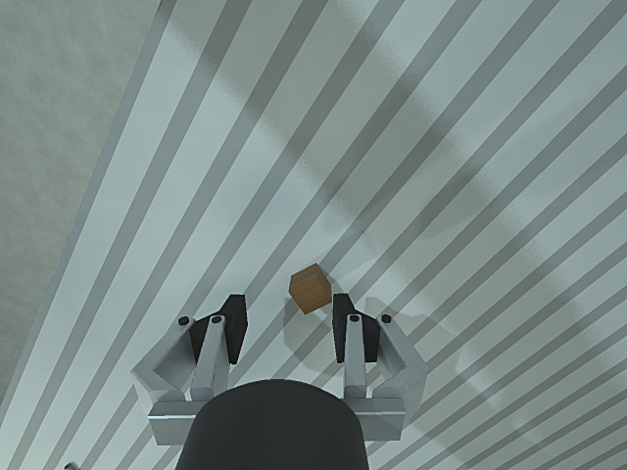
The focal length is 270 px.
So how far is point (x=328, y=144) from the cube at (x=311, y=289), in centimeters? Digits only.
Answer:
8.5
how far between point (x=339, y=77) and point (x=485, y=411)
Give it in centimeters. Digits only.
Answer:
28.1
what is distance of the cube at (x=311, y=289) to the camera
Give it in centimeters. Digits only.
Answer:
16.6
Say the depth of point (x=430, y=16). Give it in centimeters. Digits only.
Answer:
13.1
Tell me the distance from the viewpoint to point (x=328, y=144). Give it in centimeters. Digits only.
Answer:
15.4
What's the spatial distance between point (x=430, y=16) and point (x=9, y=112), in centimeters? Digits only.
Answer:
124.5
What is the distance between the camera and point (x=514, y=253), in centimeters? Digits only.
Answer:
17.7
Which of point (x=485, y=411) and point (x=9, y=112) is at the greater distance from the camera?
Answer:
point (x=9, y=112)
